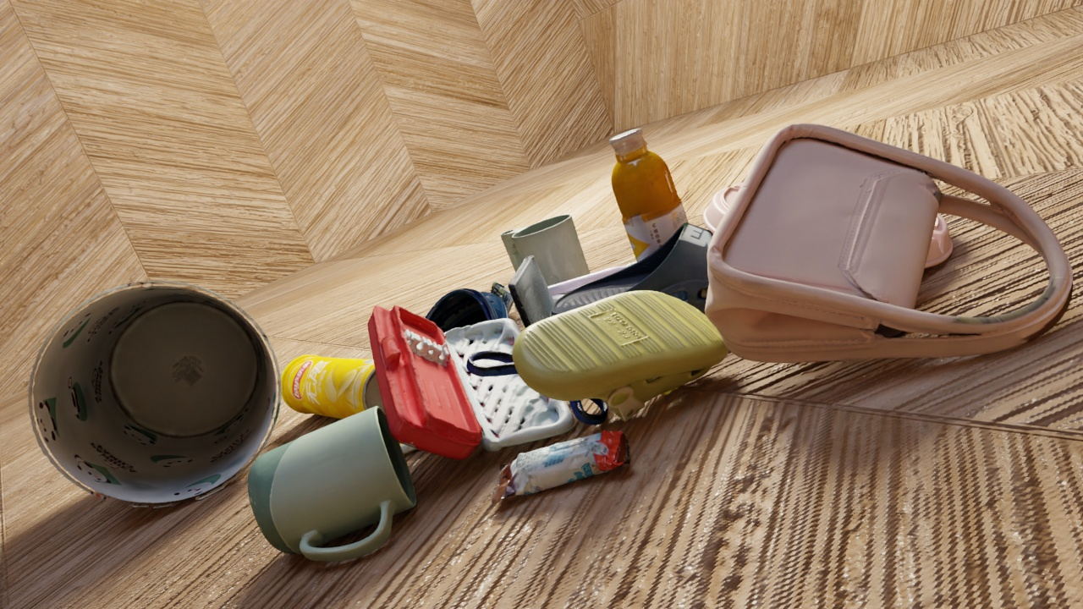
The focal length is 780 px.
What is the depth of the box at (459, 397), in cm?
68.8
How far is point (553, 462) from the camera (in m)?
0.538
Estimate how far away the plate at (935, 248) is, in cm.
75.0
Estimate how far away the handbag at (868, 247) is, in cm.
56.9
